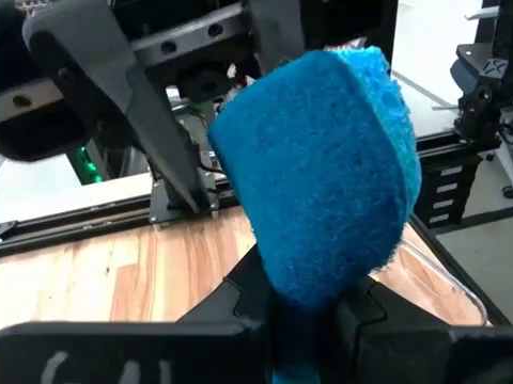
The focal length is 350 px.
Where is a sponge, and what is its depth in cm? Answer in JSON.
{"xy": [306, 302], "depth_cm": 7.6}
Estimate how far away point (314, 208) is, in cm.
7.1
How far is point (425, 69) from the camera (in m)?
3.274
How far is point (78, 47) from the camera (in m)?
0.115
